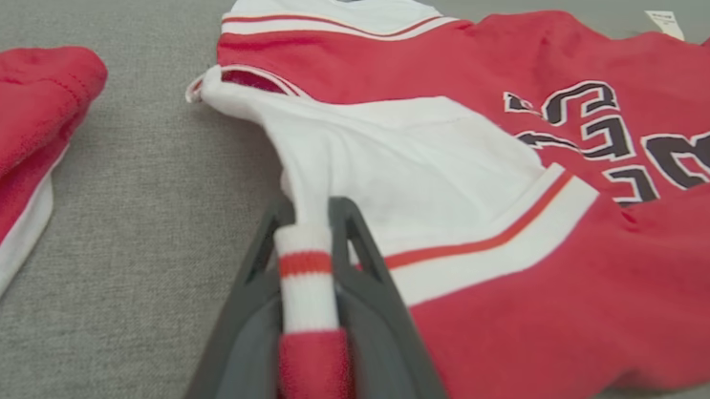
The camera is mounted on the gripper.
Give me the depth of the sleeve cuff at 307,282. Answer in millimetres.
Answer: 77 mm
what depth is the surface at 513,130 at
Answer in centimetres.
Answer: 21.5 cm
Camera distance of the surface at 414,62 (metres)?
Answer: 0.247 m
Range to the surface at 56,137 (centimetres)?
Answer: 15.3 cm
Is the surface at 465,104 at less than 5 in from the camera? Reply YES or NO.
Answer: NO
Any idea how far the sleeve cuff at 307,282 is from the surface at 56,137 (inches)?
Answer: 5.0 in
